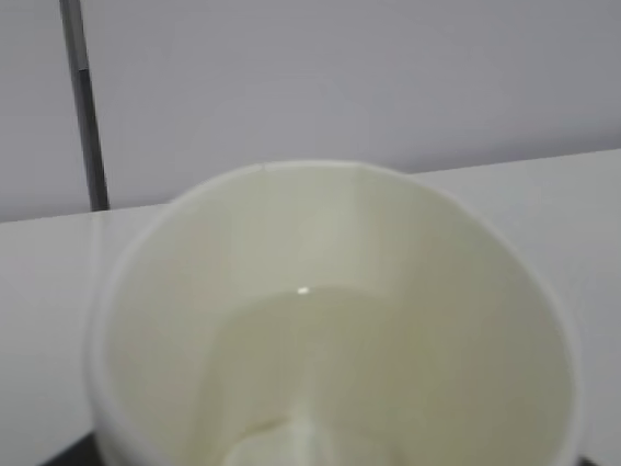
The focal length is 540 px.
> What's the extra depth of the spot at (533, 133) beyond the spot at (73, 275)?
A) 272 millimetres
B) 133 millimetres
B
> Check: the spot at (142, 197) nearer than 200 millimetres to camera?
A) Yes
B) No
B
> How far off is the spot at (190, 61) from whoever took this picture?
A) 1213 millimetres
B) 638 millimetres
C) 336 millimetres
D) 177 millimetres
C
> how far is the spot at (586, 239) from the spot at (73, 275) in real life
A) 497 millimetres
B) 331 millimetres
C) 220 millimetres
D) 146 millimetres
B
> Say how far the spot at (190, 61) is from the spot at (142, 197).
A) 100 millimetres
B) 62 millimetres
A
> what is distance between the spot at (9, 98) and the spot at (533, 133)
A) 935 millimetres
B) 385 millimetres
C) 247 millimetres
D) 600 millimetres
B
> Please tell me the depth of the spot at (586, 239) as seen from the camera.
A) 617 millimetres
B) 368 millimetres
B
